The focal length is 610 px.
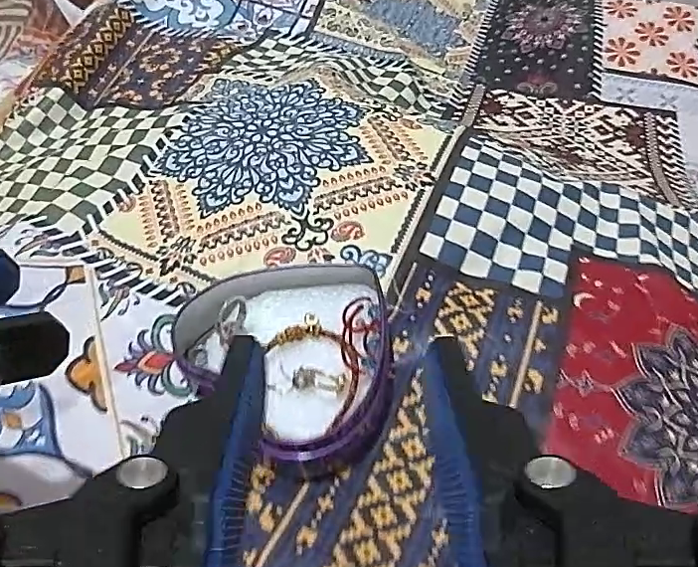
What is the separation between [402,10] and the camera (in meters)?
0.676

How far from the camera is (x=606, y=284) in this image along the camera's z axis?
325mm

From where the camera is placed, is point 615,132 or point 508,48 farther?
point 508,48

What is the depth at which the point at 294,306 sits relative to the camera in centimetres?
28.8

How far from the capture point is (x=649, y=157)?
1.718 ft

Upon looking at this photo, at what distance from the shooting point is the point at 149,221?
352 millimetres

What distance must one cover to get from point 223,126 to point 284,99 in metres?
0.049

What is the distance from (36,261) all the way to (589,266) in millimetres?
315

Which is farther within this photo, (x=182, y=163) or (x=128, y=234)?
(x=182, y=163)

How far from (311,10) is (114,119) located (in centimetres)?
23.6

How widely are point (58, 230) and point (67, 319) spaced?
6.3 centimetres

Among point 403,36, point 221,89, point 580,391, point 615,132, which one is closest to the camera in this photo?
point 580,391

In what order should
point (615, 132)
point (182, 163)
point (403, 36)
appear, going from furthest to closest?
1. point (403, 36)
2. point (615, 132)
3. point (182, 163)

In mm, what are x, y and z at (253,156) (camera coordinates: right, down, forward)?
(-59, -78, 372)

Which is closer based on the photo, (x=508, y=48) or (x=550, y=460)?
(x=550, y=460)

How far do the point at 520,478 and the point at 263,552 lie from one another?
0.178m

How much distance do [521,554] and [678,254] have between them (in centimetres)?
35.7

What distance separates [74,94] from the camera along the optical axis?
1.688ft

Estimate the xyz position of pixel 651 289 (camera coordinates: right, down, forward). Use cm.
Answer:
(17.4, 0.8, 32.4)

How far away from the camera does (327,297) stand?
0.291m

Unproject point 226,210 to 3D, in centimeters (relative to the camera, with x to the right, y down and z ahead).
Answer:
(-7.1, -4.2, 34.9)

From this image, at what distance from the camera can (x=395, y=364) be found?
0.963 ft

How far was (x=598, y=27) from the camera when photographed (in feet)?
2.027
